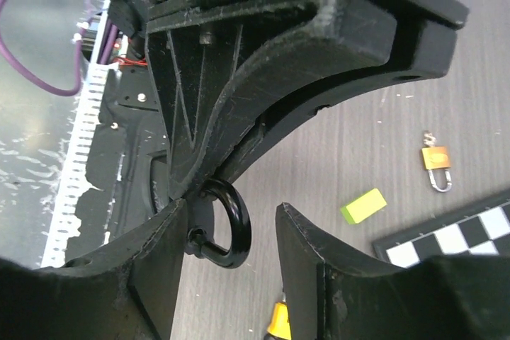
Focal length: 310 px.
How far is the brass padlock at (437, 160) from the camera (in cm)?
45.3
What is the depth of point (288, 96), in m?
0.10
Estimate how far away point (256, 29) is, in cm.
7.9
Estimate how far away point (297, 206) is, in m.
0.41
